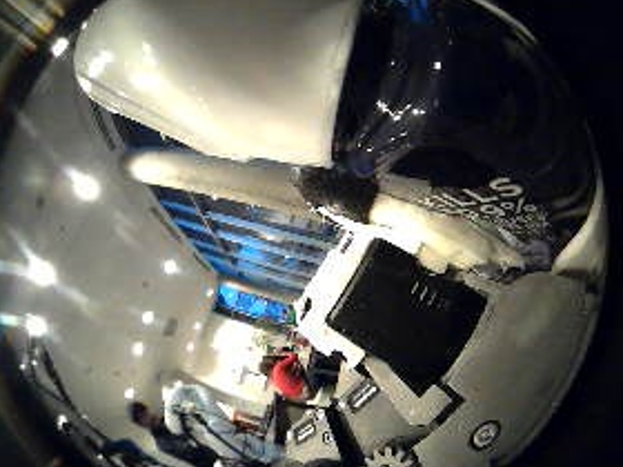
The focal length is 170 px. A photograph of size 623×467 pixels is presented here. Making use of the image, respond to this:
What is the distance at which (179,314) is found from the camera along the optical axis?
3871mm

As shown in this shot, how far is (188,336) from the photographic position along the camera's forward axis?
4180 mm

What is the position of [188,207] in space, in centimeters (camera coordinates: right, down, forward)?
(-292.1, -62.5, 338.1)

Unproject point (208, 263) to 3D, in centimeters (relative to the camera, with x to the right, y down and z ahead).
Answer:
(-363.6, 105.8, 525.9)

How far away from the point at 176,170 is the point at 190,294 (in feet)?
14.999

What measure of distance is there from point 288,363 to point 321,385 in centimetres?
53.4

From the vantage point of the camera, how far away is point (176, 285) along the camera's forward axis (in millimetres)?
3830

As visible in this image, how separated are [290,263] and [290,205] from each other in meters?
3.582

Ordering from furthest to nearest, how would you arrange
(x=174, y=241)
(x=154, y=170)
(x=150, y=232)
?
(x=174, y=241), (x=150, y=232), (x=154, y=170)

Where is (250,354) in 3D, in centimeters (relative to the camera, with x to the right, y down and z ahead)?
(-220.9, 449.6, 510.8)

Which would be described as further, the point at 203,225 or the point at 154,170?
the point at 203,225

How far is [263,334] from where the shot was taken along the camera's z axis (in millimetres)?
5670

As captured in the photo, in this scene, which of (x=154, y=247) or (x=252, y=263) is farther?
(x=252, y=263)

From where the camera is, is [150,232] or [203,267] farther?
[203,267]

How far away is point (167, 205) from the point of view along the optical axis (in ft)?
11.305

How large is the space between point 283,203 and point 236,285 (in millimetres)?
5647

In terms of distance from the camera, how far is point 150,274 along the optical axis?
9.318 feet

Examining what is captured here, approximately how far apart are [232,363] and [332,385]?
205.38 inches

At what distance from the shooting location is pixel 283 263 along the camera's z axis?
513.0cm

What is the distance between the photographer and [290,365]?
1.909 metres

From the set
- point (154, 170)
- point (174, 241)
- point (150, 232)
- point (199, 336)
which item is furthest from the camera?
point (199, 336)

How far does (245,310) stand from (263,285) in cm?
133.3

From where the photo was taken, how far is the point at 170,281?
3.565 metres
